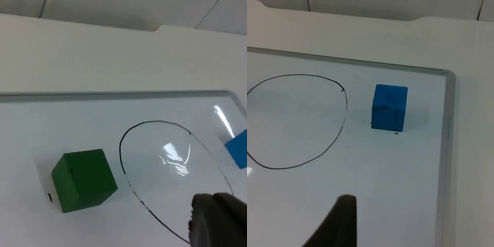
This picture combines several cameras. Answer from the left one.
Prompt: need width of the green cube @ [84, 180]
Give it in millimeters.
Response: 67 millimeters

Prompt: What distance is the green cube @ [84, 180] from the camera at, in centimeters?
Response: 32.8 centimeters

